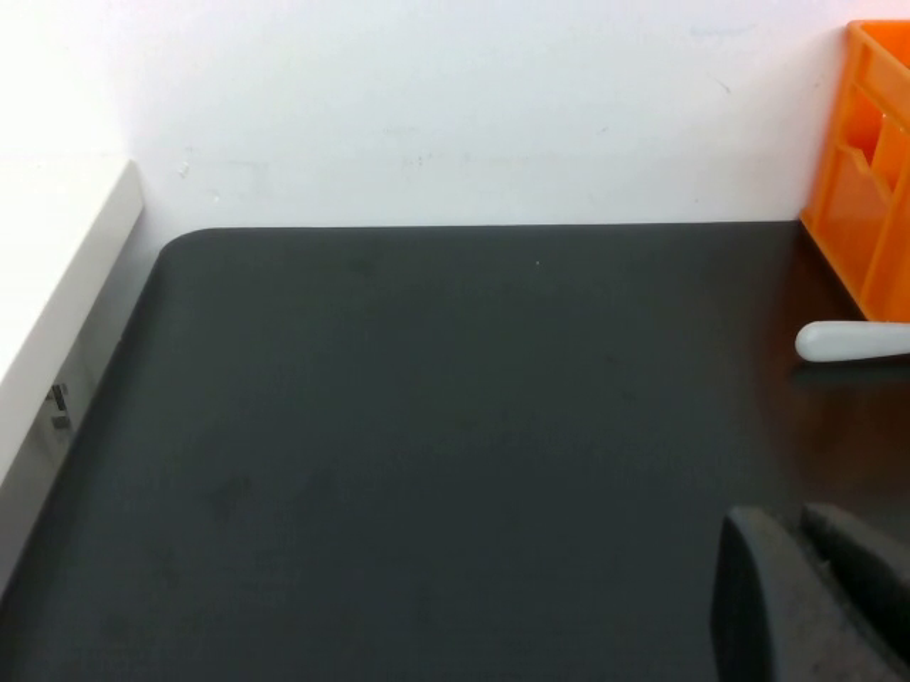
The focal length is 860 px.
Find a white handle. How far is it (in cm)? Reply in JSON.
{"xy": [822, 341], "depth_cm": 44.6}
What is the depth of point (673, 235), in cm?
55.6
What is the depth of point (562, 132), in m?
0.534
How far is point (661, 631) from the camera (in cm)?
32.8
